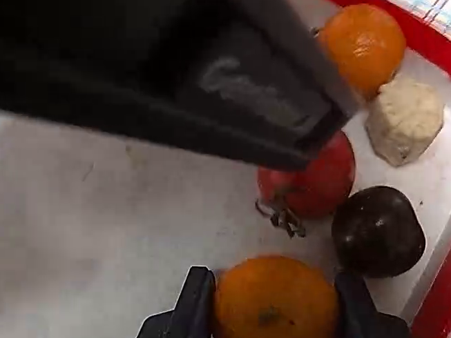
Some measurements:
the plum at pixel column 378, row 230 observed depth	0.119 meters.
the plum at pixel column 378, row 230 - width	0.026 meters.
